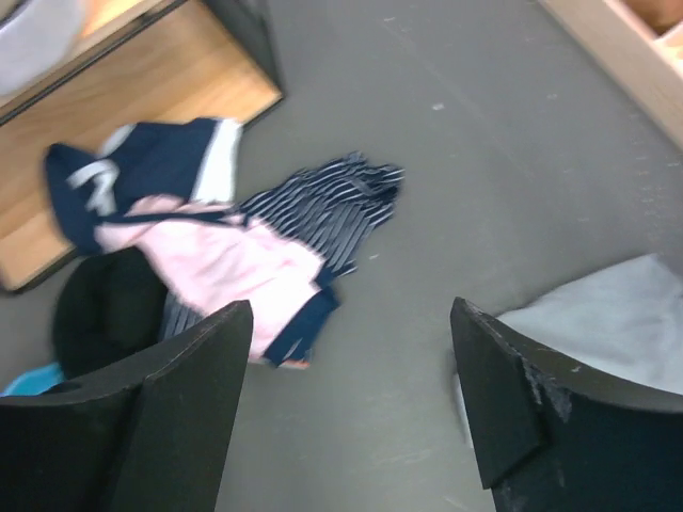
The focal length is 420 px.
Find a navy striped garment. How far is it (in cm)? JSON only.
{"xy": [328, 207], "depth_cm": 35.7}
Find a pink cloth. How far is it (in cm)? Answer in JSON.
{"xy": [215, 266], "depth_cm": 33.8}
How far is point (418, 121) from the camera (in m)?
0.398
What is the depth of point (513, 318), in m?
0.361
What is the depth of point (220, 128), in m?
0.362
